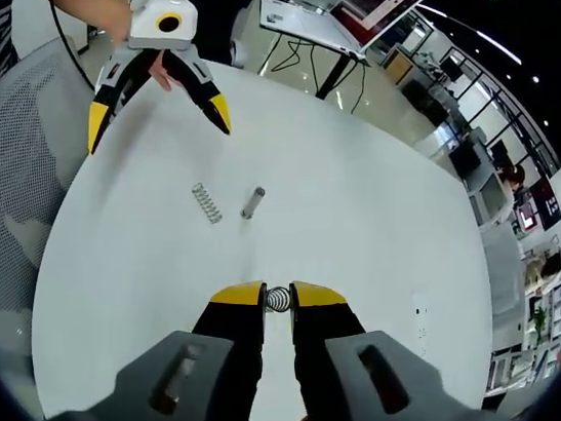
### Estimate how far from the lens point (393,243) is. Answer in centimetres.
37.8

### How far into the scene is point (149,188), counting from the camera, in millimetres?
238

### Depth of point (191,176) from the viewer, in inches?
10.7

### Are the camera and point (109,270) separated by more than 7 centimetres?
Yes.

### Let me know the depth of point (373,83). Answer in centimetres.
291.6

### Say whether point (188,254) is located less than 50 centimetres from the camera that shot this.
Yes.

